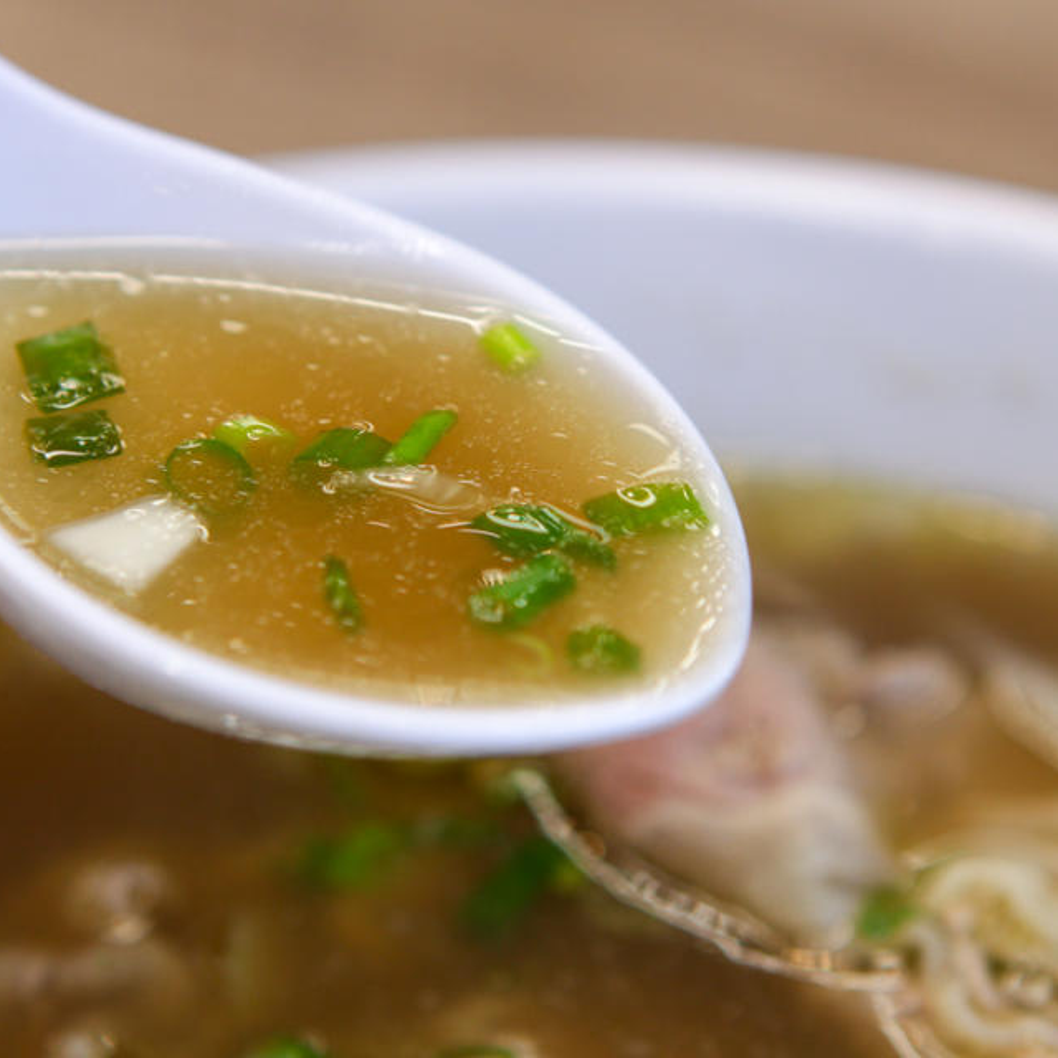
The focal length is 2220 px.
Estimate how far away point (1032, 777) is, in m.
0.206
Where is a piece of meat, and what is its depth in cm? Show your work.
Location: (746, 800)
Opposite edges: (571, 754), (885, 880)
Apparent span = √((885 − 571)² + (880 − 754)²) = 338 px
True span ≈ 3.0 cm
Depth = focal length × true span ÷ apparent span = 2220 × 3.0 ÷ 338 = 19.7 cm
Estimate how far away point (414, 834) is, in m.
0.200
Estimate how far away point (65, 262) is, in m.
0.171
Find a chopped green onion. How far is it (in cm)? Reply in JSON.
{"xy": [541, 533], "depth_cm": 15.0}
